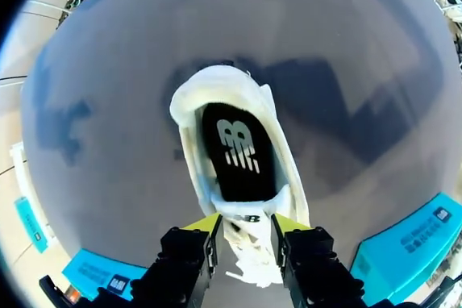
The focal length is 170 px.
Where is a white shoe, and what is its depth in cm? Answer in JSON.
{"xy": [244, 176], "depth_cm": 17.1}
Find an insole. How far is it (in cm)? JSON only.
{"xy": [237, 143], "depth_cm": 15.9}
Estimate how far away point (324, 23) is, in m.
0.164
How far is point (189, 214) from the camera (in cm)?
22.2
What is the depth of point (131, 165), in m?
0.205
